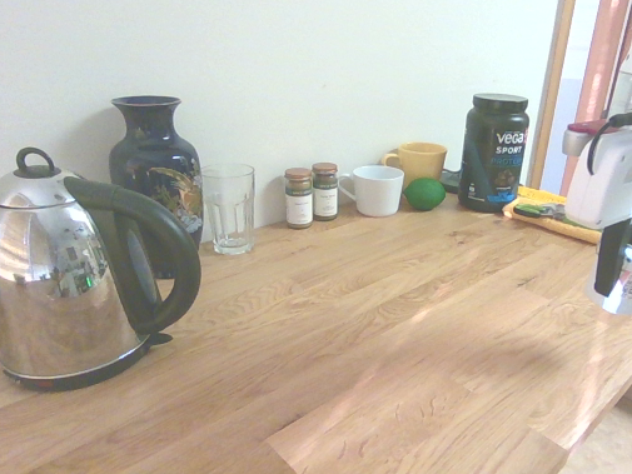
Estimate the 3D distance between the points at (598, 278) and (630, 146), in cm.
17.0
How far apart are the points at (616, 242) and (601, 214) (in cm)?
9.2
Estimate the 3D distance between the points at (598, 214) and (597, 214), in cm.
0.1
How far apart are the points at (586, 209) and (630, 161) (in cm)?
5.2
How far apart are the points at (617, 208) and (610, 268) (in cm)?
10.1
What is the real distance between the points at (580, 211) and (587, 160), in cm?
4.4
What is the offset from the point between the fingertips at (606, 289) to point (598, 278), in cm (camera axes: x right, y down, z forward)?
-1.1, -1.3, -0.7
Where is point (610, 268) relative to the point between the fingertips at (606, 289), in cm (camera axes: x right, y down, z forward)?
-0.7, -2.4, -2.3
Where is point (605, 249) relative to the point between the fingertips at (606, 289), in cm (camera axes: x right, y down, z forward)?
-1.4, -4.4, -2.7
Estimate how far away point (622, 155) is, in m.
0.40
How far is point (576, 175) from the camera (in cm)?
42.1
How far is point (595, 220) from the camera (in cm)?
41.6
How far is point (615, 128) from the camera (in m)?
0.40
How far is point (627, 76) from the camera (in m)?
0.43
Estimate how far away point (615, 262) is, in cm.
49.7
